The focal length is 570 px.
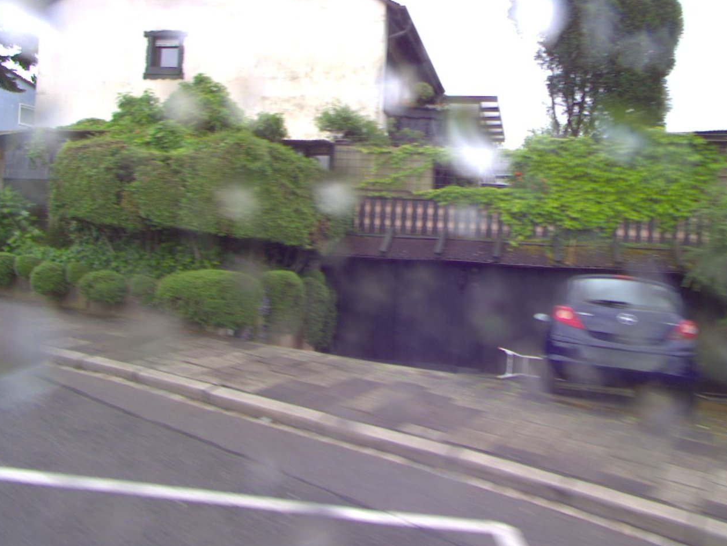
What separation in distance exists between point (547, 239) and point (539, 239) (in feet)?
0.52

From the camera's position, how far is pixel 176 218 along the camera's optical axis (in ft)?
28.2

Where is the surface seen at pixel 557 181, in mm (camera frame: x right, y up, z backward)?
(3662, 1661, -10404)

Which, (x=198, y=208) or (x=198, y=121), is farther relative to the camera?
(x=198, y=121)

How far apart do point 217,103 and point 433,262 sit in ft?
15.7

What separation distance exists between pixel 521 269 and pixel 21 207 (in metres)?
8.93

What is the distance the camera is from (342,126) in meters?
12.1

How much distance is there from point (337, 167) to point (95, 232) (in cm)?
449

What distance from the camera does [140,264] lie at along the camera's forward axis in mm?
9300

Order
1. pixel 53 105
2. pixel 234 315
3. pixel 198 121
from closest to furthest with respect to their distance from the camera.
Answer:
pixel 234 315 < pixel 198 121 < pixel 53 105

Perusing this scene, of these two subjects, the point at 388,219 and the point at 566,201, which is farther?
the point at 388,219

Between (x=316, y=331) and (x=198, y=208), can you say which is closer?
(x=198, y=208)

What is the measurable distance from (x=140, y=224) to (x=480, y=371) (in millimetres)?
6402

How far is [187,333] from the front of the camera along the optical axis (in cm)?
817

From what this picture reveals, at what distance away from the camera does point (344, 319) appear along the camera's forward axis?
38.7ft

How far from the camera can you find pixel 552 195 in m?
10.4

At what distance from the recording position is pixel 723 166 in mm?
9549

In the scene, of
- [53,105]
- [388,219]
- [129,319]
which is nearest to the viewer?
[129,319]

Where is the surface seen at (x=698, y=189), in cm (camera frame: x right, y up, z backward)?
(608, 146, -973)

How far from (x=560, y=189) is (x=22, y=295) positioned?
928 cm

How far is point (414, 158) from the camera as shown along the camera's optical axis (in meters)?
11.3

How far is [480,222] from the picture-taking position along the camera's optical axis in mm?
10876

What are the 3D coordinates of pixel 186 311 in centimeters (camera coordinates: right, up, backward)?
(-241, -51, -824)
